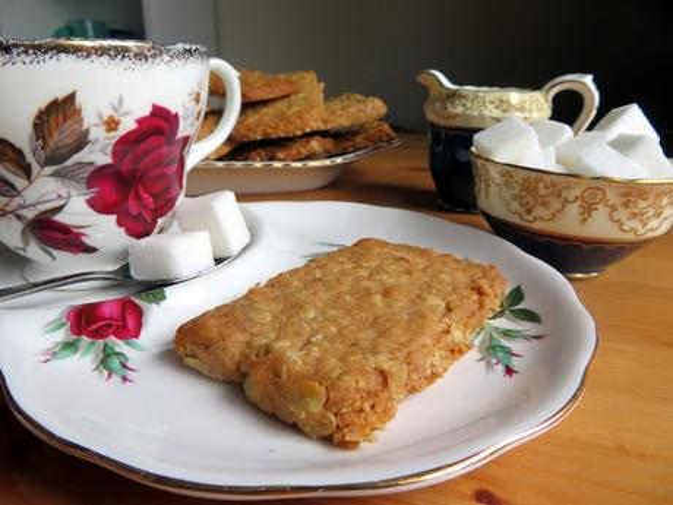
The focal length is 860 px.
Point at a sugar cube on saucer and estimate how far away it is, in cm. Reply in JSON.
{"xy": [170, 255], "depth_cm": 26.8}
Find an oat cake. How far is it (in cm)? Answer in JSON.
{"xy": [346, 335], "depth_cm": 23.9}
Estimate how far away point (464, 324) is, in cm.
24.9
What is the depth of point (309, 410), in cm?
22.2
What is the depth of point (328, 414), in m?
0.221
